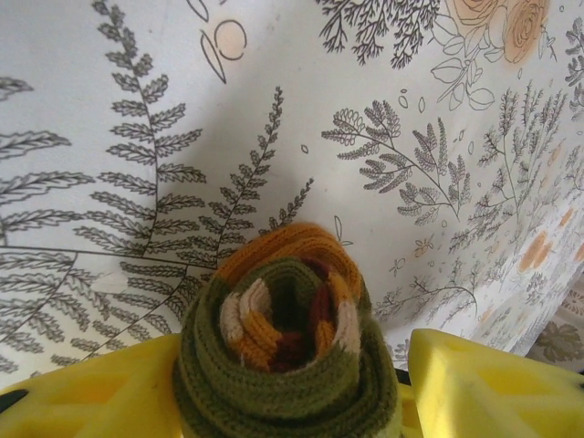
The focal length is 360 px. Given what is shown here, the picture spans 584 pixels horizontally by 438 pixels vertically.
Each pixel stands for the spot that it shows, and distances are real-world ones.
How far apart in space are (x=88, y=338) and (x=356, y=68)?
0.308ft

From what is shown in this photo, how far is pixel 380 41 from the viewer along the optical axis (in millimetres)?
95

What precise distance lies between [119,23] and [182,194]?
3.5 centimetres

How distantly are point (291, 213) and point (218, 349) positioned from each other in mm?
44

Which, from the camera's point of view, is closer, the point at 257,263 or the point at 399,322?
the point at 257,263

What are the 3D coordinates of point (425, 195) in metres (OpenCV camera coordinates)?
(0.054, -0.010, 0.146)

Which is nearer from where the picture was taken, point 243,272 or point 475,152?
point 243,272

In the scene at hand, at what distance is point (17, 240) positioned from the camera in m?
0.064

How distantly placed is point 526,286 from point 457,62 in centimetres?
30.8

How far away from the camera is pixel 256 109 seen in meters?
0.082

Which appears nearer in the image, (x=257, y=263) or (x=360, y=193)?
(x=257, y=263)

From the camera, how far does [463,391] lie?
64 mm

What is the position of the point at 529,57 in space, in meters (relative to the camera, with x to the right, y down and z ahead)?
(0.099, -0.068, 0.148)

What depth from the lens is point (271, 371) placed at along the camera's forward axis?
0.240ft

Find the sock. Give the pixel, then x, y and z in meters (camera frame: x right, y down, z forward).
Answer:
(287,365), at (-0.002, 0.031, 0.075)

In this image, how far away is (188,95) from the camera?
0.233 feet

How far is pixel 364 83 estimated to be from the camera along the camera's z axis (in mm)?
98

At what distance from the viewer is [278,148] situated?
9.1 cm
